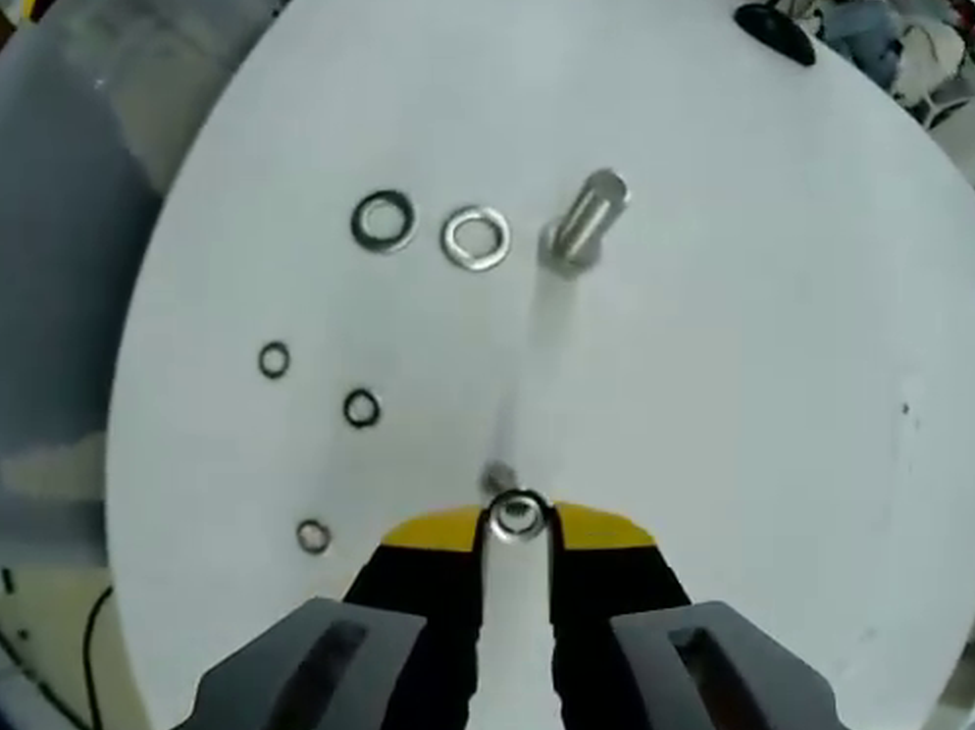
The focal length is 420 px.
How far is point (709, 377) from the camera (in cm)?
21.2
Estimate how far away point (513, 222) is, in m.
0.217
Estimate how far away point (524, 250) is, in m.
0.214
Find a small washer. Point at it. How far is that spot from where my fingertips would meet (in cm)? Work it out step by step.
Where the fingertips would meet: pixel (517, 514), depth ≈ 12.5 cm
Small washer: pixel (475, 261), depth ≈ 20.8 cm
Ahead = object depth − fingertip depth = 20.8 − 12.5 = 8.3 cm
Right of the fingertips ≈ -1.9 cm
Down from the fingertips ≈ -9.3 cm
Total distance = √(ahead² + right² + down²) = √(8.3² + (-1.9)² + (-9.3)²) = 12.6 cm
